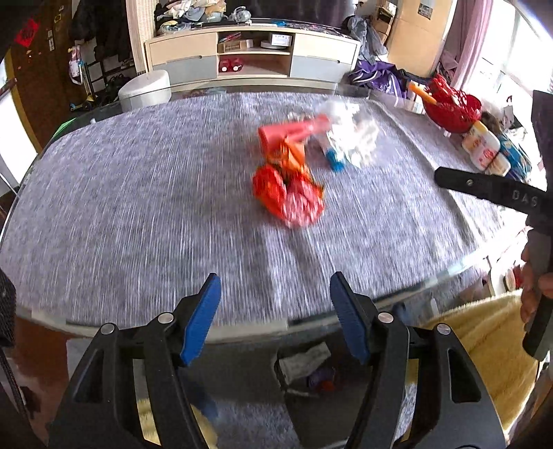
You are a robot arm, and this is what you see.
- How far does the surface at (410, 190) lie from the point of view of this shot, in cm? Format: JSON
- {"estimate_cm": 25.6}
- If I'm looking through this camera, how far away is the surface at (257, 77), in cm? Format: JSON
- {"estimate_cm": 123.8}
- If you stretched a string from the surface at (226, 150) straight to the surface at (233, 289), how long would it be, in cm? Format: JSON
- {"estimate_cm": 17.6}
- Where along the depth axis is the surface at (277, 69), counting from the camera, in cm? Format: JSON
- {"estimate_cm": 131.4}
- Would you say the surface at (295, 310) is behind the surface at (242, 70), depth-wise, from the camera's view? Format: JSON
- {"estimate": false}
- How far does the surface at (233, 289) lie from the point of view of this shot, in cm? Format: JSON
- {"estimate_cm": 16.4}
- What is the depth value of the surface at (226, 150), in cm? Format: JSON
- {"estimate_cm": 25.8}
